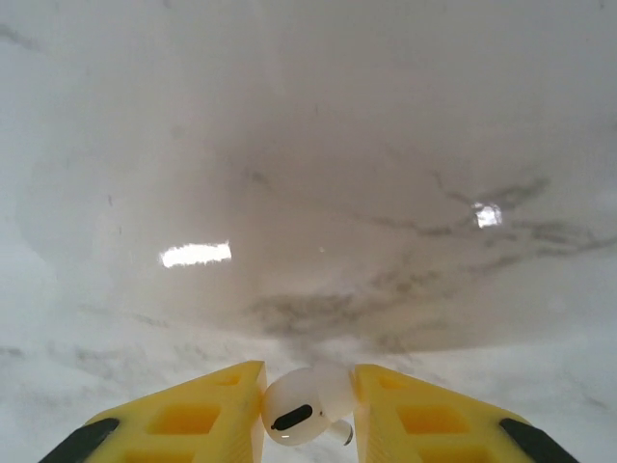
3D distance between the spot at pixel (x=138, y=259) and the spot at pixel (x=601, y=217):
10.2 cm
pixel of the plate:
No plate in this image
